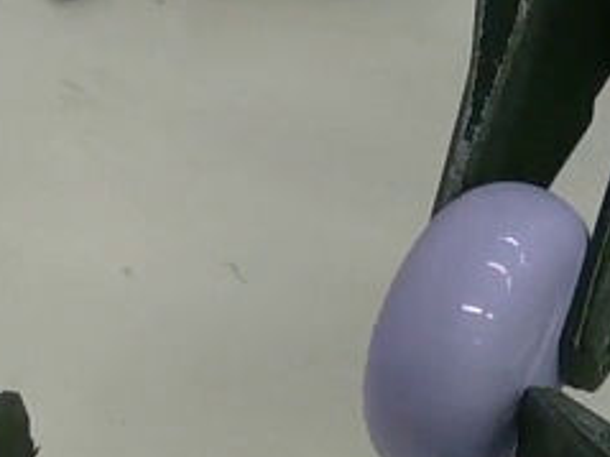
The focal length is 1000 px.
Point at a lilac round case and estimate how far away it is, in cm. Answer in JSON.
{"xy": [476, 310], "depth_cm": 13.7}
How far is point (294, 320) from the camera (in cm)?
51.7
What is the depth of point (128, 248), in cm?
54.8
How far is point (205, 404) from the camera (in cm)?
49.0
